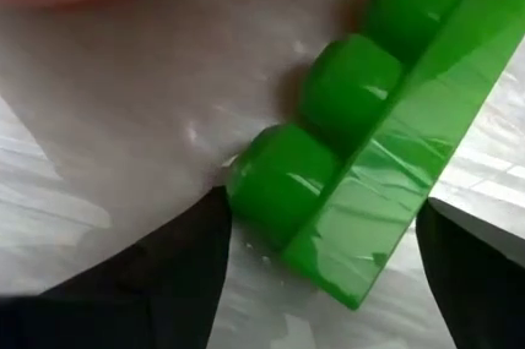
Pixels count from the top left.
in my own camera frame should I move up or down so I'm pointing straight at the long green brick
Answer:
up
Relative to the hand, does the long green brick fall on the left or right?
Answer:
right
